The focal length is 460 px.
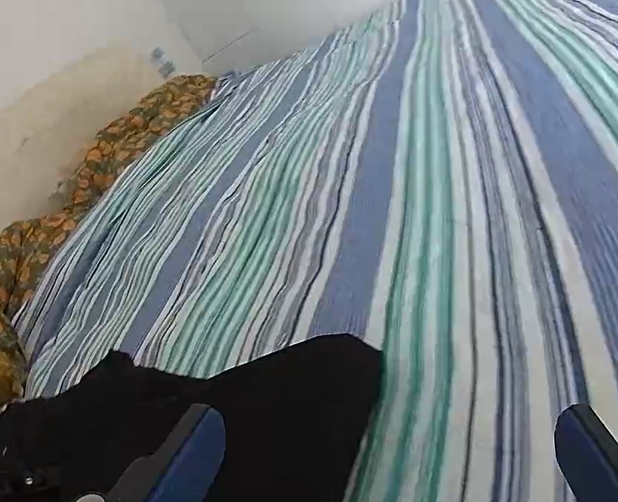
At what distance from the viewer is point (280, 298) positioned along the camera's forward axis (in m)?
0.417

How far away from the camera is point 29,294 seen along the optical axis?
82.9 cm

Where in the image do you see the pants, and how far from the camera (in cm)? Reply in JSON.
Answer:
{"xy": [277, 443], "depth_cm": 24.7}

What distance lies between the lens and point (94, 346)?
1.944 ft

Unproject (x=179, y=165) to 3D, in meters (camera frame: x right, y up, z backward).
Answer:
(-0.322, 0.209, -1.078)

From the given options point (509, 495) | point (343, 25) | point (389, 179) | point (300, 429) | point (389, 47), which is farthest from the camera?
point (343, 25)

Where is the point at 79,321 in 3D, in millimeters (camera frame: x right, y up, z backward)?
(-410, -114, -727)

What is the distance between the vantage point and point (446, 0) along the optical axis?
3.654 feet

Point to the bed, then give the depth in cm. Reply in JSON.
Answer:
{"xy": [603, 220], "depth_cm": 26.1}

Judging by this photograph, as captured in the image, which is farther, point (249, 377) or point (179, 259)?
point (179, 259)

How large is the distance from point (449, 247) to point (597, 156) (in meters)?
0.149

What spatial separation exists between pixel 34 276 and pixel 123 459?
70.7 cm

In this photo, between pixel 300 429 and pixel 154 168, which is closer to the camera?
pixel 300 429

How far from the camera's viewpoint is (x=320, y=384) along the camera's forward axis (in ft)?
0.879

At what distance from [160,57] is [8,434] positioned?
2.016 metres

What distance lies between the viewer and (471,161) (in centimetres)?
40.9

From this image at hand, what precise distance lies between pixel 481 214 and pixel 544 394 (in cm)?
18.0

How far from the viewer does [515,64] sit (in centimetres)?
52.3

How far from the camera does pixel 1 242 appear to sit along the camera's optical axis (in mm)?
882
